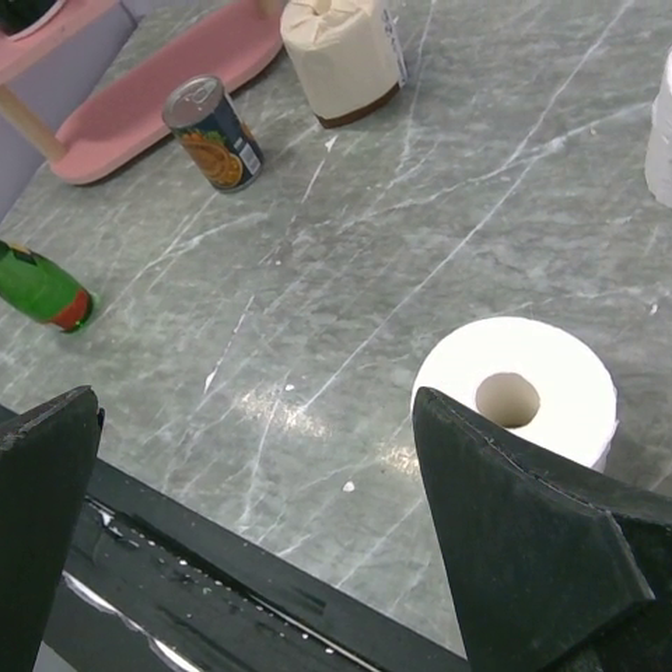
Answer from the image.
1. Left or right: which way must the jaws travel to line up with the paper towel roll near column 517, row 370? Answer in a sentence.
Aligning the TCP with the paper towel roll near column 517, row 370 requires a shift to the right.
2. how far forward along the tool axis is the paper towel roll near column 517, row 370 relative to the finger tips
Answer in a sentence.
Counting only the direction the gripper points, the paper towel roll near column 517, row 370 is ahead of the jaw tips by 0.111 m.
